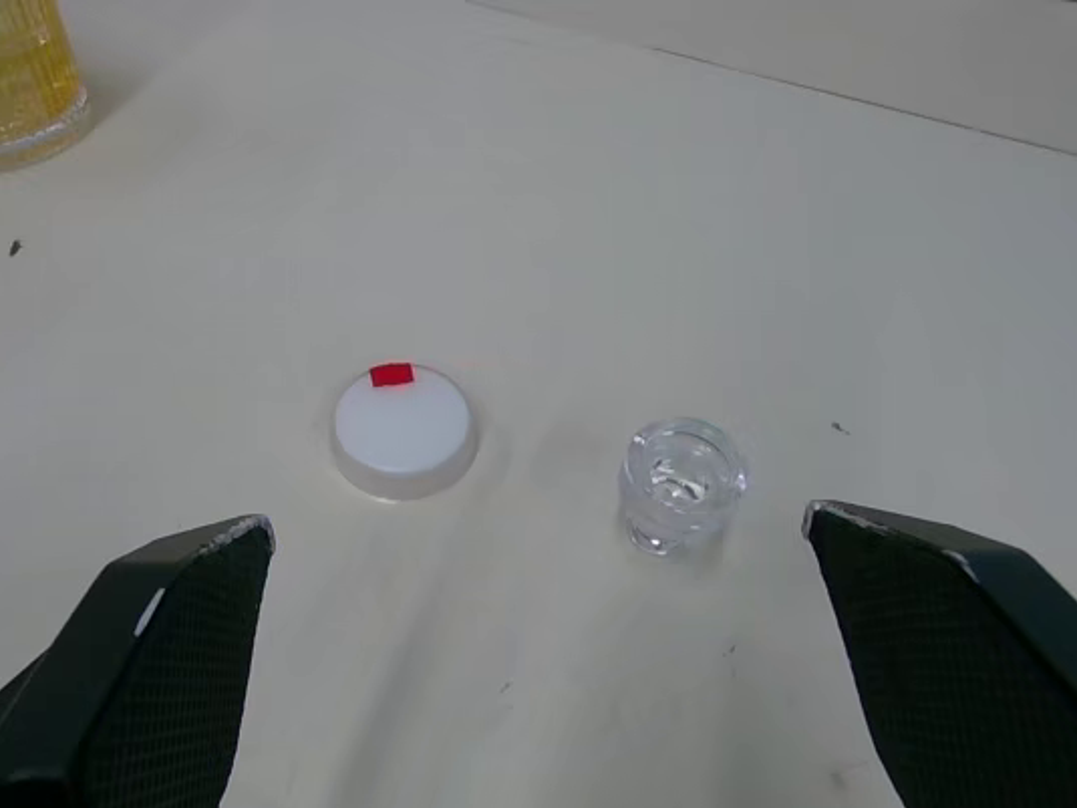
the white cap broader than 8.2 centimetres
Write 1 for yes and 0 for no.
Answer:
0
